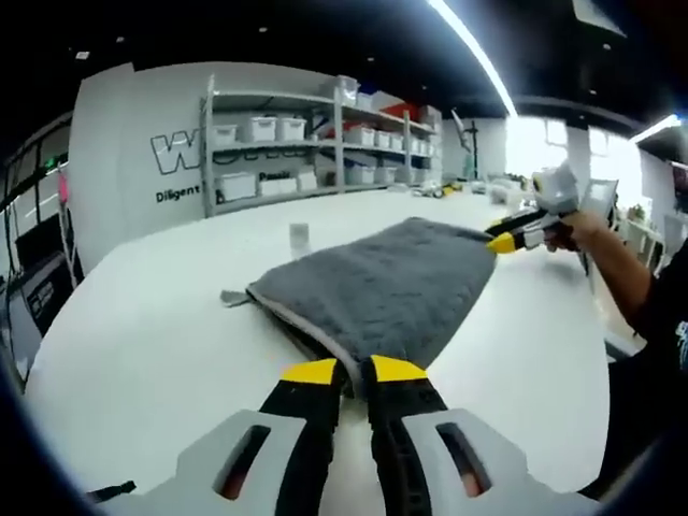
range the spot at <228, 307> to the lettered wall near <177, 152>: 101.5 inches
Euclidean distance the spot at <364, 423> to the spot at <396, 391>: 1.9 inches
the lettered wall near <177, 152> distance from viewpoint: 69.2 inches
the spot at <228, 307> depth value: 8.8 inches
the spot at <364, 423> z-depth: 4.1 inches
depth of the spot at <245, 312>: 8.5 inches
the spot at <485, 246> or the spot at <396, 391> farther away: the spot at <485, 246>
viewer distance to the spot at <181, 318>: 7.8 inches
